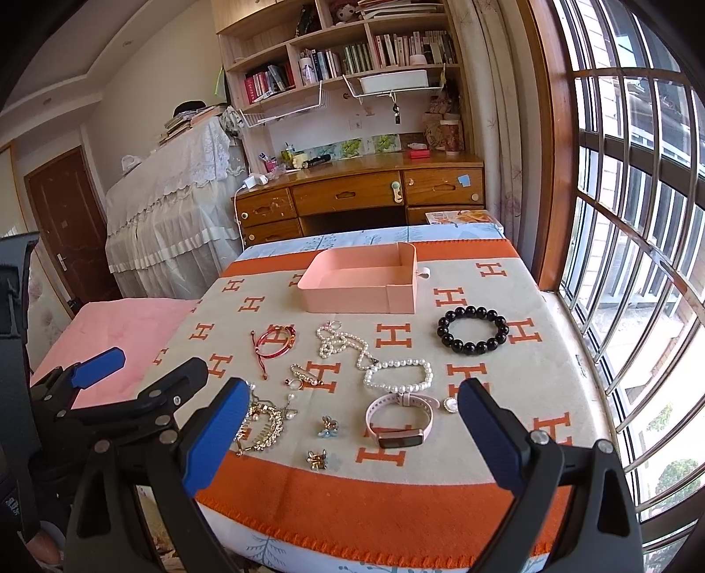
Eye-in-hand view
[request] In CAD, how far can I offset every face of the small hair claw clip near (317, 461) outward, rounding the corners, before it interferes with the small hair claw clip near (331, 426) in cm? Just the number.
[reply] 2.4
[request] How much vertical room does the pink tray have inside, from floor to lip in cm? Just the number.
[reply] 4.4
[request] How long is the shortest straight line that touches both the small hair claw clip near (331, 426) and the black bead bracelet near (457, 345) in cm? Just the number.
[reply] 15.6
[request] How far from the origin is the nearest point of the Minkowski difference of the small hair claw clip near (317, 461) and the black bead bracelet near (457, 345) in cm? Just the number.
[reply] 18.4
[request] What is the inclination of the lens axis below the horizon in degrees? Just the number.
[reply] 33
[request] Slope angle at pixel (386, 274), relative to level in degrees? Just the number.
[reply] 2
